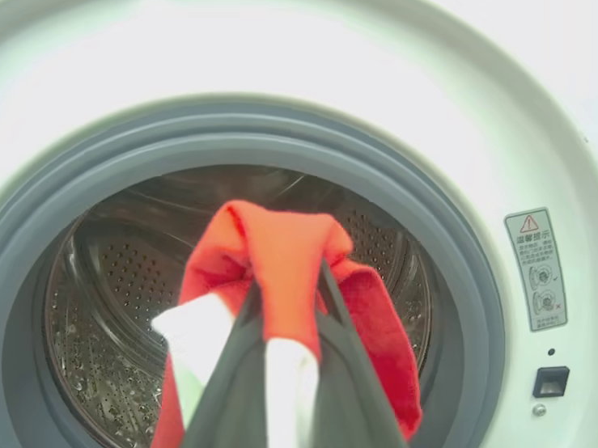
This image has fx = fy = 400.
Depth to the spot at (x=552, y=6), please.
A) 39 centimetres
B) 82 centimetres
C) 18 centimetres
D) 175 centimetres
C
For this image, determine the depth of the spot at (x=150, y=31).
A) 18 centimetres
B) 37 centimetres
A
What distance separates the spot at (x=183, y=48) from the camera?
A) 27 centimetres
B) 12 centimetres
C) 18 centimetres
C
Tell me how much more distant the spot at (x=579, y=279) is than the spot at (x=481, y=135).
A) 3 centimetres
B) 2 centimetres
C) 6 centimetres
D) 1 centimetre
A
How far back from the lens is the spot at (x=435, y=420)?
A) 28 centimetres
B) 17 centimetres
A
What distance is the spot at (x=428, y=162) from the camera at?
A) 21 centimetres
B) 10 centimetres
A
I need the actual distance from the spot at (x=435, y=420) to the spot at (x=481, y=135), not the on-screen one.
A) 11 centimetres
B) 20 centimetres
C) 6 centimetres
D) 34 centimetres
B
